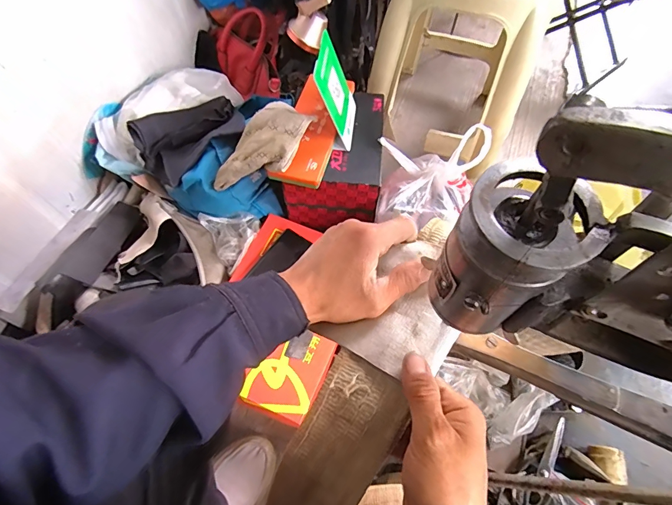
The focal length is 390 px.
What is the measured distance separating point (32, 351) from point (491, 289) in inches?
11.39

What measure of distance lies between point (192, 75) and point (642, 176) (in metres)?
0.745

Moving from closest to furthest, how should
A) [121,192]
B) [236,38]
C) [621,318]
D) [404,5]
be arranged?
[621,318]
[404,5]
[121,192]
[236,38]

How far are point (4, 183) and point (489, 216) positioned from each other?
0.669 m

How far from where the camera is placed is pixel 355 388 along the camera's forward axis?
0.998 feet

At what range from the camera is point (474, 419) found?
10.73 inches

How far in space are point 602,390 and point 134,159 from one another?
701 mm

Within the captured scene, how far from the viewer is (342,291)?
318 mm

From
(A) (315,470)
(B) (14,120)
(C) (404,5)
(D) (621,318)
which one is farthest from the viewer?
(C) (404,5)

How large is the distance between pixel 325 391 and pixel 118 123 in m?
0.582

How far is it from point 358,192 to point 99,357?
1.501 ft

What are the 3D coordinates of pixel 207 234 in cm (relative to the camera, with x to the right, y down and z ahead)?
(-22.6, -3.2, 68.2)

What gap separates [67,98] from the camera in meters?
0.619

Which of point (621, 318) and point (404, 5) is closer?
point (621, 318)

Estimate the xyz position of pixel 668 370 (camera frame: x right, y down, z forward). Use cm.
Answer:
(18.2, 6.5, 21.4)

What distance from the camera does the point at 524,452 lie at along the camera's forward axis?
589mm

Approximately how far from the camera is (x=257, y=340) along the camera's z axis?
0.306 meters

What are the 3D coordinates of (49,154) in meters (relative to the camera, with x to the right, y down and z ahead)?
(-0.448, -0.153, 0.608)

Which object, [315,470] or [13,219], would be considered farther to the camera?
[13,219]

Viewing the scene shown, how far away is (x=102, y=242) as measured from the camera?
0.646 meters

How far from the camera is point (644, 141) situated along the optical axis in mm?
106

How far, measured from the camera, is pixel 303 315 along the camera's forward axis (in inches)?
12.83

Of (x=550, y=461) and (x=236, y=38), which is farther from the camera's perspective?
(x=236, y=38)
